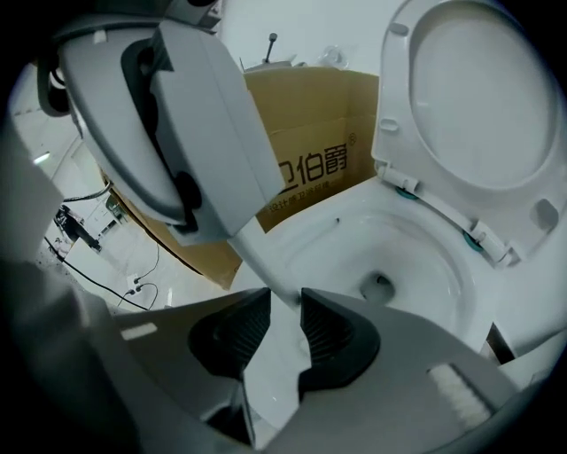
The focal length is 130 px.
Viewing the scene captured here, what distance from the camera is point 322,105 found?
0.234m

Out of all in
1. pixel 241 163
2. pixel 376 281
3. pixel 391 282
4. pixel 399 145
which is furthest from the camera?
pixel 376 281

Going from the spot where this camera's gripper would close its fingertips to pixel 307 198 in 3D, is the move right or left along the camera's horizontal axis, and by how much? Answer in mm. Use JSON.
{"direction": "right", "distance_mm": 65}

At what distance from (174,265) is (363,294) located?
1.053 m

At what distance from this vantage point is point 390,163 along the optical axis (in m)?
0.221

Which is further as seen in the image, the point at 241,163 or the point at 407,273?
the point at 407,273

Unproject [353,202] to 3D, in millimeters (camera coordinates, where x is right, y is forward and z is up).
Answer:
(135, 252, 44)

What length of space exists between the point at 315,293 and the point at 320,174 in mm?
332

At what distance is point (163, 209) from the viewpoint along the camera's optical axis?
0.048 m

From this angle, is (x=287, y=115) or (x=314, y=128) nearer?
(x=287, y=115)

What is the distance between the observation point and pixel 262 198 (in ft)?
0.243

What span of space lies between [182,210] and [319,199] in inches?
14.84

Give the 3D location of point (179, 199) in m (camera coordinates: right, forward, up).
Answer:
(-0.048, 0.049, 0.011)

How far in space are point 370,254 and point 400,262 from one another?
0.239ft

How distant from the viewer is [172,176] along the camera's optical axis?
4.4 cm

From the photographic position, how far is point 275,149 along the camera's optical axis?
26.3cm

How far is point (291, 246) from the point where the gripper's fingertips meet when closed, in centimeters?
14.0

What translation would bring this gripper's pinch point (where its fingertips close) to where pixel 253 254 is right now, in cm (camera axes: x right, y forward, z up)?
(-1.0, -4.0, 3.7)

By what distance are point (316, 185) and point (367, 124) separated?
24.6 centimetres

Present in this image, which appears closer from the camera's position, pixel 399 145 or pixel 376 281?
pixel 399 145

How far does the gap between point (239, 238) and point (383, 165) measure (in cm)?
31.6

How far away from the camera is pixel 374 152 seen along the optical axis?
0.237 metres

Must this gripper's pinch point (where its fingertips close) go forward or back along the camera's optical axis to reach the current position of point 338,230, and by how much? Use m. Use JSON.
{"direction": "forward", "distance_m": 0.177}

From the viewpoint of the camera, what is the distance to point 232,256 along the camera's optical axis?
39.2 cm

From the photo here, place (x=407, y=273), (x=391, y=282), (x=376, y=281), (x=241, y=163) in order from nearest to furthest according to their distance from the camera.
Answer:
(x=241, y=163), (x=407, y=273), (x=391, y=282), (x=376, y=281)

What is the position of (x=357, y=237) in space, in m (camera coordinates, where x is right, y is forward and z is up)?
(0.164, 0.289, -0.031)

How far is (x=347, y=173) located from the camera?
1.246ft
